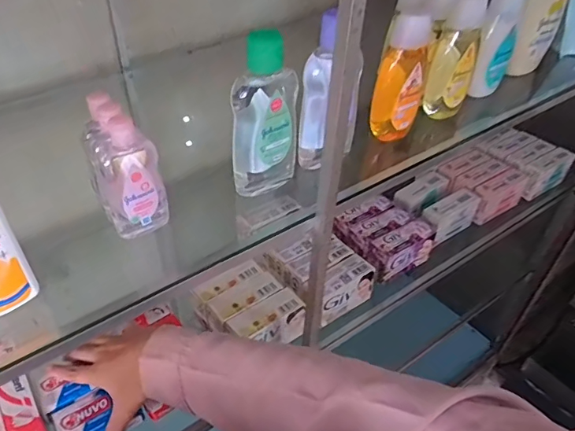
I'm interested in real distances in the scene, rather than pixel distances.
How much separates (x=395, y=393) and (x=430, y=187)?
473 mm

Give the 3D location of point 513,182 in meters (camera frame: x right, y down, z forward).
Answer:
(0.342, -0.047, 0.752)

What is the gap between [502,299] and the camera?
110.3 cm

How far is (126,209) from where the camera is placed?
33.9 cm

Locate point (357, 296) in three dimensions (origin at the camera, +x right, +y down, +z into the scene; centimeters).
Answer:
(8.4, 10.4, 58.4)

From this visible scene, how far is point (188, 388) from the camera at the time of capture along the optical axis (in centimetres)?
39.6

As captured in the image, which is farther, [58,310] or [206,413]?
[58,310]

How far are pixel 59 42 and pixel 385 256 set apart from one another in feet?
1.690

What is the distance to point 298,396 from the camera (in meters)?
0.347

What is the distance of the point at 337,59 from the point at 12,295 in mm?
264

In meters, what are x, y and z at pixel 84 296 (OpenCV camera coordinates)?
(-0.386, 0.156, 0.833)

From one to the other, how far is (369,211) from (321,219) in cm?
29.1

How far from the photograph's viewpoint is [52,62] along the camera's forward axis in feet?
2.001

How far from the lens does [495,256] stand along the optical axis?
1048mm

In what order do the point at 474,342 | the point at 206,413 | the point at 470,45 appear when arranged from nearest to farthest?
the point at 206,413, the point at 470,45, the point at 474,342

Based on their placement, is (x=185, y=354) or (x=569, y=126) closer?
(x=185, y=354)

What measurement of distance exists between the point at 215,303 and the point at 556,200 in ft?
2.157

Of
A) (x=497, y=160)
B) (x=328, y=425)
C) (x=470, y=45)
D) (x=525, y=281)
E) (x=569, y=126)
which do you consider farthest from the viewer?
(x=525, y=281)

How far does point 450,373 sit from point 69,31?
1.170 m

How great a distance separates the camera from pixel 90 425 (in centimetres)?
44.0

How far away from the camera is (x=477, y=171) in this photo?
768 mm

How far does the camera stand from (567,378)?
4.300ft

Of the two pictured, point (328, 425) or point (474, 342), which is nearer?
point (328, 425)
